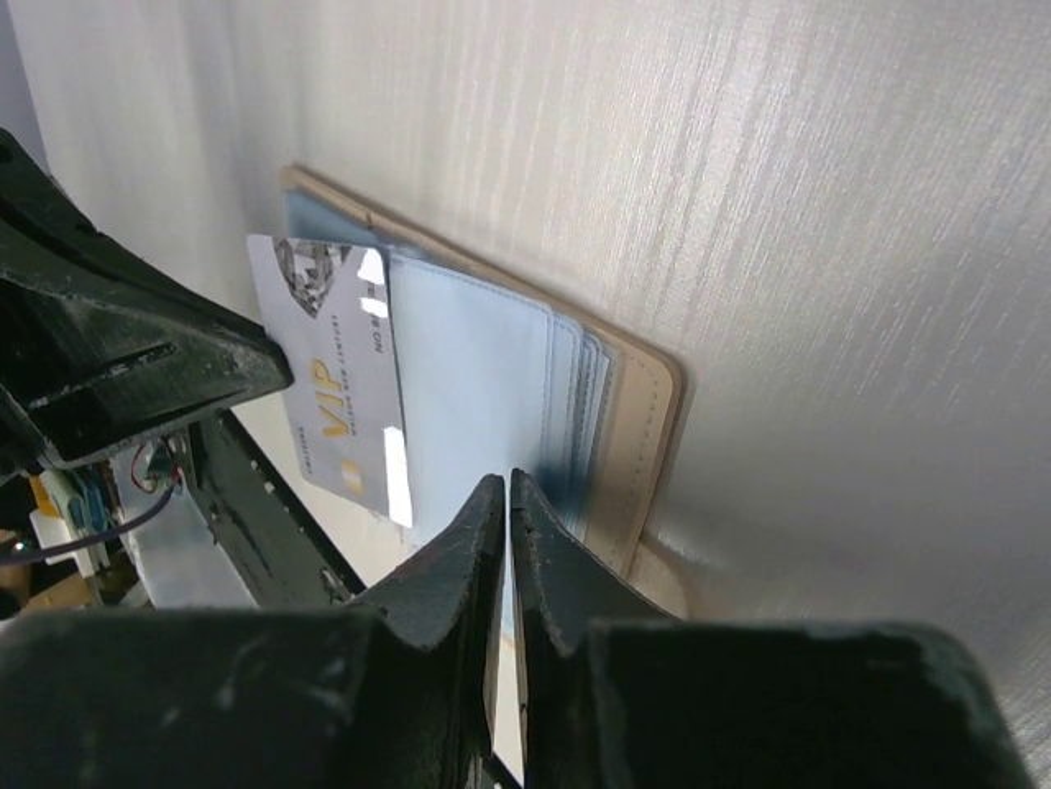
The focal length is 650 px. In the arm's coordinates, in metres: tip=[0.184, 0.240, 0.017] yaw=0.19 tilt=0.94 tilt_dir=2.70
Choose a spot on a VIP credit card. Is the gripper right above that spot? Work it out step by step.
VIP credit card: at (322, 291)
Going straight down, the gripper lands at: (535, 476)
Offset right in the image ≈ -0.072 m
Offset up in the image ≈ 0.035 m
Image right, in the arm's axes = (cos(yaw), sin(yaw)) = (cos(0.19), sin(0.19)) = (0.982, 0.189)
Image up, in the arm's axes = (-sin(yaw), cos(yaw)) = (-0.189, 0.982)
Move = offset right × image right + offset up × image up = -0.072 × (0.982, 0.189) + 0.035 × (-0.189, 0.982) = (-0.077, 0.021) m
Target = tip + move = (0.184, 0.240) + (-0.077, 0.021) = (0.107, 0.261) m
Length of the move = √((-0.077)² + 0.021²) = 0.080 m
Lined up (within 0.02 m)? 0.080 ≥ 0.02, so no
